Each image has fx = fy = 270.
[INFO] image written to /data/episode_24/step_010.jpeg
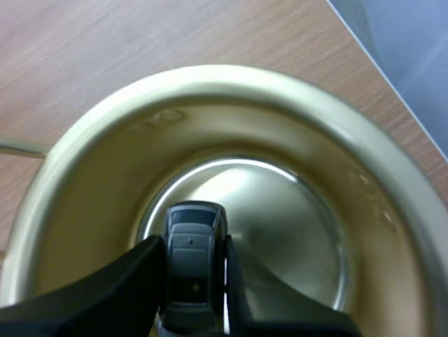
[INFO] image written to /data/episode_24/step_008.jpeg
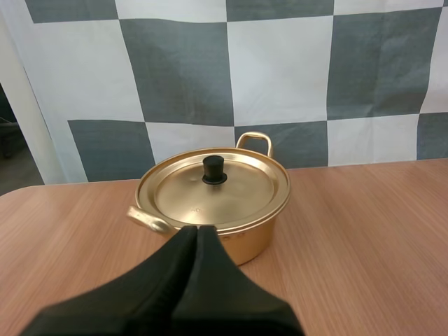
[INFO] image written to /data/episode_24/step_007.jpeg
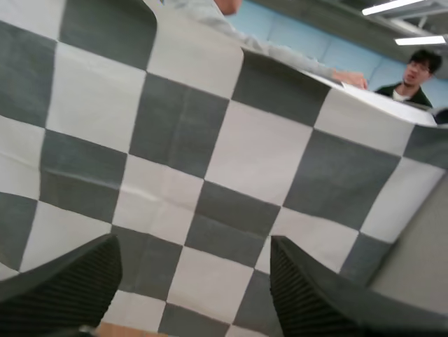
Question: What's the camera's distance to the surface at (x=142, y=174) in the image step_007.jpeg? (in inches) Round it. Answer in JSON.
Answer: {"estimate_in": 20}

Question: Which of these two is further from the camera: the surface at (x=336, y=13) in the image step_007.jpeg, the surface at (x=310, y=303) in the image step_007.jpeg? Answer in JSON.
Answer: {"estimate": "surface at (x=336, y=13) in the image step_007.jpeg"}

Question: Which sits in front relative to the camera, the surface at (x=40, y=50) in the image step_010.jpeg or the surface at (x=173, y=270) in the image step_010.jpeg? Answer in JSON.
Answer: {"estimate": "surface at (x=173, y=270) in the image step_010.jpeg"}

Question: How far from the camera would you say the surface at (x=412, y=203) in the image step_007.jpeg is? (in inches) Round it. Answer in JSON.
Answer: {"estimate_in": 19}

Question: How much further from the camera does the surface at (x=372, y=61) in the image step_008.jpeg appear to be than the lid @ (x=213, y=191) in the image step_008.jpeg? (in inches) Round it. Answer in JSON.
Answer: {"estimate_in": 5}

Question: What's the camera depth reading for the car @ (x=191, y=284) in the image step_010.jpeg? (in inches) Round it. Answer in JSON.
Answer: {"estimate_in": 4}

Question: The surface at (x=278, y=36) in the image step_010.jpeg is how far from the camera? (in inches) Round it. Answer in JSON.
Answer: {"estimate_in": 6}

